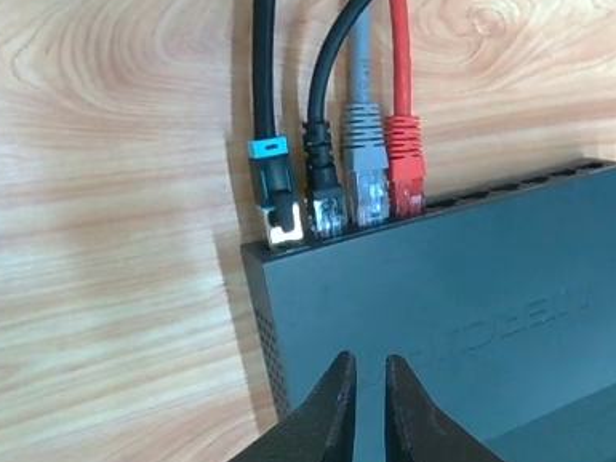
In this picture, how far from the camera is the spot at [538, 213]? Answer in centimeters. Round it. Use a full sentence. In camera coordinates, the spot at [538, 213] has a depth of 23 cm.
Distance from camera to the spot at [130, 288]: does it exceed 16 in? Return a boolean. false
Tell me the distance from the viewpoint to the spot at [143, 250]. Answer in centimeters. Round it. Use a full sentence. Seen from the camera, the spot at [143, 250] lies at a depth of 20 cm.
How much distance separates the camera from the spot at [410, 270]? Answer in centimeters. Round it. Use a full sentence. The estimated depth of the spot at [410, 270] from the camera is 21 cm.
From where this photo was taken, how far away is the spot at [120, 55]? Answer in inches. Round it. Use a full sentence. The depth of the spot at [120, 55] is 8 in.
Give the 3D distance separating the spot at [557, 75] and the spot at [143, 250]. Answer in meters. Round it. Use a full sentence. The spot at [557, 75] and the spot at [143, 250] sit about 0.17 m from each other.
